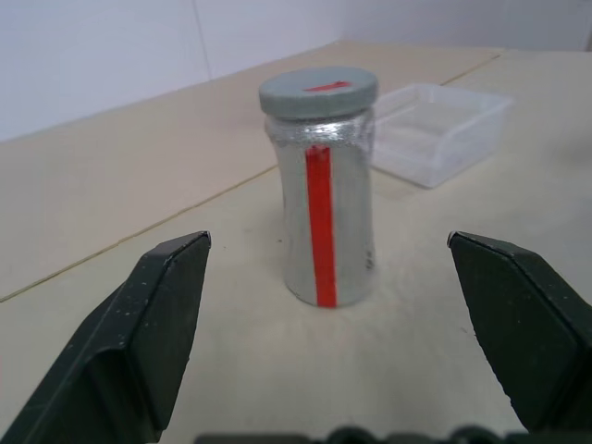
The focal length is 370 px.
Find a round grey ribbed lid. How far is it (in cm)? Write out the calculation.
Pixel: (331, 92)
Opposite edges: (260, 97), (376, 88)
Size in pixels = √((376 - 260)² + (97 - 88)²) = 116 px
Physical size ≈ 4.7 cm
Depth = focal length · physical size / size in pixels = 370 · 4.7 / 116 = 15.0 cm
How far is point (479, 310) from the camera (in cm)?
8.7
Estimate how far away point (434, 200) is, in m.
0.26
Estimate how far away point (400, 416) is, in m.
0.14
